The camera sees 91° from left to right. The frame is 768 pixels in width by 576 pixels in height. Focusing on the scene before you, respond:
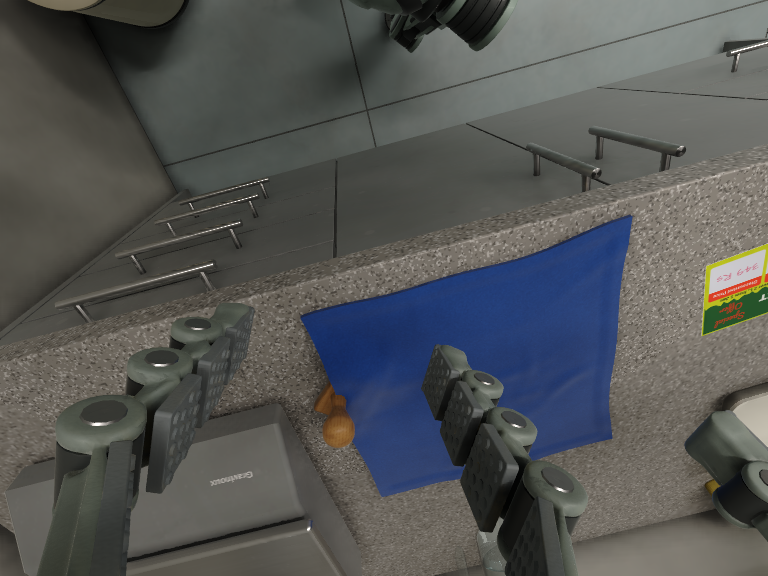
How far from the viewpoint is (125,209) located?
0.914 metres

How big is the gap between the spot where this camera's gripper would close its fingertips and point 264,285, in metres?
0.249

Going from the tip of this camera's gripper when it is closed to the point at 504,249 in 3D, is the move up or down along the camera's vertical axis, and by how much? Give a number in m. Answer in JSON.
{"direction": "up", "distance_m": 0.067}

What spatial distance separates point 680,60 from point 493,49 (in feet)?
1.905

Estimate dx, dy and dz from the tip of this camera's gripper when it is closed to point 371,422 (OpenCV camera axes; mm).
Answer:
(1, 129, 304)

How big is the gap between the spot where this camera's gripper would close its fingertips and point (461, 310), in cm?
25.7

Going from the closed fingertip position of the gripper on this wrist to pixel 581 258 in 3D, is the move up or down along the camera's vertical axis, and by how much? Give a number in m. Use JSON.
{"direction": "up", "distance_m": 0.059}

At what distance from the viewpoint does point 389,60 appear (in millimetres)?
1060

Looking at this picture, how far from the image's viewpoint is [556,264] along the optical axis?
0.369 meters

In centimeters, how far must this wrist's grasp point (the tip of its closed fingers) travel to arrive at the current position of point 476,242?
24.2

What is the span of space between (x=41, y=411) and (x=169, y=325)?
0.184m

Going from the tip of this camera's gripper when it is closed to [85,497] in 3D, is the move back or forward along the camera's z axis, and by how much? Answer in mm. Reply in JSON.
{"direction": "back", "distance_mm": 85}

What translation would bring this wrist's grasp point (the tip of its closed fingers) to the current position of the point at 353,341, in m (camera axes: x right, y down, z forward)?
(-0.015, 0.024, 0.242)

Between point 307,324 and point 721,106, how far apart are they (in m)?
0.761

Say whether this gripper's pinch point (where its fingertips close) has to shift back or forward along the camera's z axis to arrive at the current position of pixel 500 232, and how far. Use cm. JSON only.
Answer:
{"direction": "forward", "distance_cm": 20.5}

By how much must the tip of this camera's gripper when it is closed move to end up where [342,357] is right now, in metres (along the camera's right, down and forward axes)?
(-0.026, 0.041, 0.242)

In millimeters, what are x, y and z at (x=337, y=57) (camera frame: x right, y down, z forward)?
(-127, -632, 1044)

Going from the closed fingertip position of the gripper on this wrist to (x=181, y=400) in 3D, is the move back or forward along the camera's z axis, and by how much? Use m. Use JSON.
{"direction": "back", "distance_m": 0.058}

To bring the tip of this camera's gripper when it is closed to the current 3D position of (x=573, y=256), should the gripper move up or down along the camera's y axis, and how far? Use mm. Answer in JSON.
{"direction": "up", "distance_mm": 61}

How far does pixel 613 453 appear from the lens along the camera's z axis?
1.776ft
